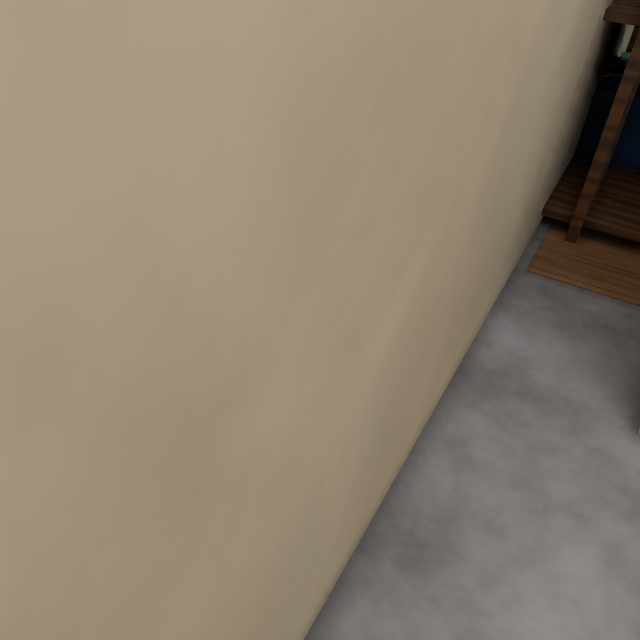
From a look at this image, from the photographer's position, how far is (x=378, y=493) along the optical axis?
3.040ft

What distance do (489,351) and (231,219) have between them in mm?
1086

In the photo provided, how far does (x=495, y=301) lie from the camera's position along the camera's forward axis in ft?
4.72

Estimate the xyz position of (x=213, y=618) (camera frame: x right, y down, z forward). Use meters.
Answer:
(-0.083, 0.232, 0.465)

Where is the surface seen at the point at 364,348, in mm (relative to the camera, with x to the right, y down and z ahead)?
(43, 28, 578)

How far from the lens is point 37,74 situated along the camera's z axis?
0.17 metres

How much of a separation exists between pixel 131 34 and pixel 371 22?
0.20 m

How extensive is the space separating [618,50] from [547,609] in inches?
81.61

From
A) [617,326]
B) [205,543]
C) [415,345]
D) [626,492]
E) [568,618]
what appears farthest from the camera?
[617,326]

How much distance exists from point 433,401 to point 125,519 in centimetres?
86.5

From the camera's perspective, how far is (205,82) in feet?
0.79

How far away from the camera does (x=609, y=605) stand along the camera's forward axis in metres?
0.86

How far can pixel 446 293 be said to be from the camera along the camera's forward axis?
854mm

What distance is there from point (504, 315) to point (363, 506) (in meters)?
0.71

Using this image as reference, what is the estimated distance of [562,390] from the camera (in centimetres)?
120.9

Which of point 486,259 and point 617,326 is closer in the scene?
point 486,259

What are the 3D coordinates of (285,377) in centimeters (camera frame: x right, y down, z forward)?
(-2.4, 4.1, 42.5)

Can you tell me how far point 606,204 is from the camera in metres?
1.73

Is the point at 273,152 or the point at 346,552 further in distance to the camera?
the point at 346,552

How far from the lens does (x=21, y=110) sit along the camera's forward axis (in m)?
0.17

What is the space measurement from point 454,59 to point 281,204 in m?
0.28

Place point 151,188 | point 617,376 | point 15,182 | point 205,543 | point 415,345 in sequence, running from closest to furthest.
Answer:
point 15,182
point 151,188
point 205,543
point 415,345
point 617,376

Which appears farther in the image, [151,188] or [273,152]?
[273,152]
